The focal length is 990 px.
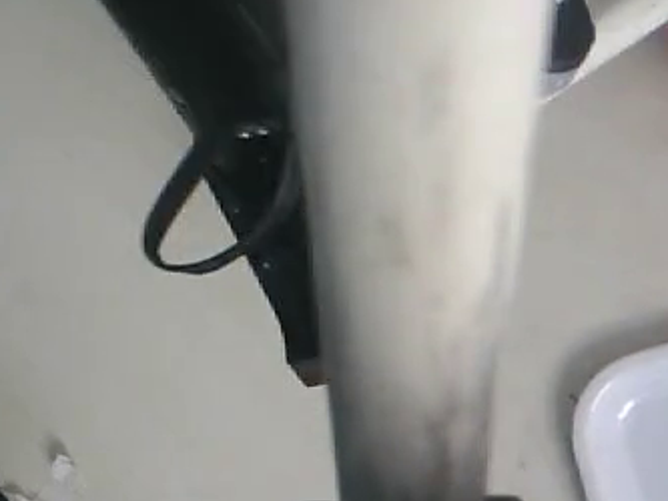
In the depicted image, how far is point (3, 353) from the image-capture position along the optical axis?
1.676 feet

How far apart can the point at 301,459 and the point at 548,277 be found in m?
0.13

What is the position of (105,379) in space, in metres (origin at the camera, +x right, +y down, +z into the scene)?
(-0.110, 0.062, 0.481)

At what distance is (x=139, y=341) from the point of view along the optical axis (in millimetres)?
475

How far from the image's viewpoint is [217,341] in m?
0.46

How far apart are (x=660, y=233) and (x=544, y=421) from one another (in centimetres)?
8.6

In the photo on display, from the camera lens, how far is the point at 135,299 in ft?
1.57

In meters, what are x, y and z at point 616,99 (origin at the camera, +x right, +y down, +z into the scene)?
(0.112, -0.060, 0.390)

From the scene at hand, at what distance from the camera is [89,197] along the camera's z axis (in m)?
0.50

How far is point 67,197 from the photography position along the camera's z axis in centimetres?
50.6

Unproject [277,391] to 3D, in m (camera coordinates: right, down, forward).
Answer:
(-0.025, 0.063, 0.438)

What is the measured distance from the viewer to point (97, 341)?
1.594ft

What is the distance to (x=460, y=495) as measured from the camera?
0.09m

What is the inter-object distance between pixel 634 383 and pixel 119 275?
0.25 m

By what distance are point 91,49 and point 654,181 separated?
288 millimetres

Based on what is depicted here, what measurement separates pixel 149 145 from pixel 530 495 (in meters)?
0.25

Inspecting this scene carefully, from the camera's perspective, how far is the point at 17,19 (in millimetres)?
534
